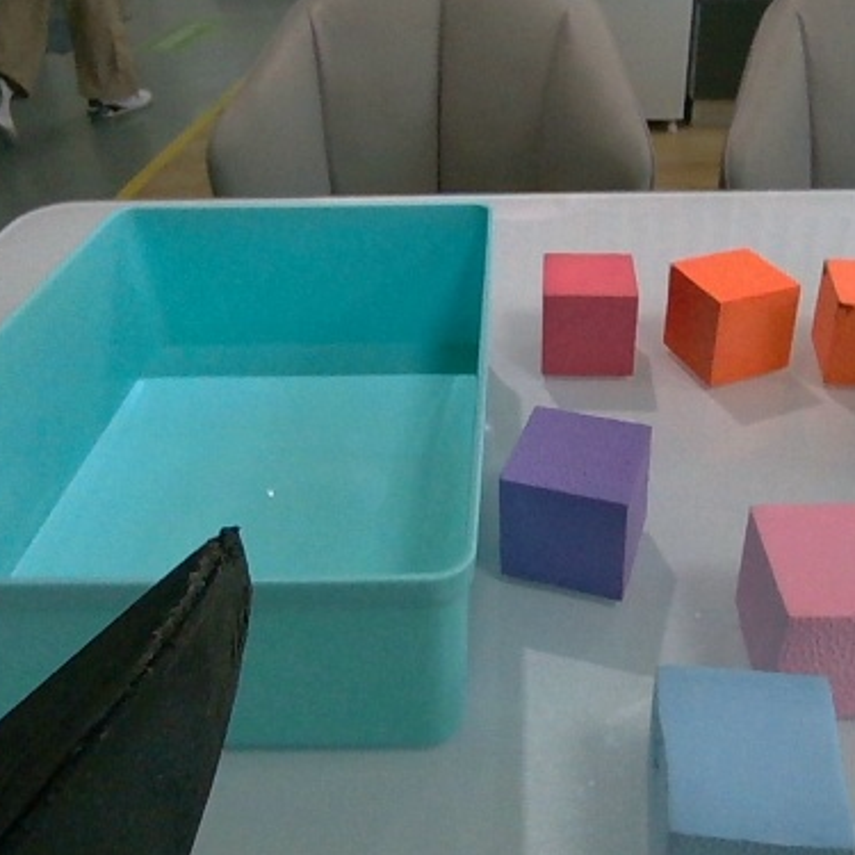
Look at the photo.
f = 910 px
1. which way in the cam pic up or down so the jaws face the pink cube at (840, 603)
down
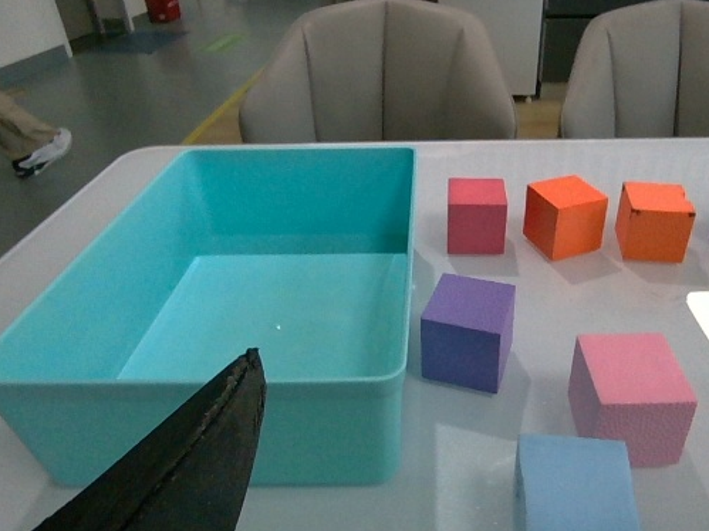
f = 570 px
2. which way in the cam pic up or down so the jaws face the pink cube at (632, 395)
down
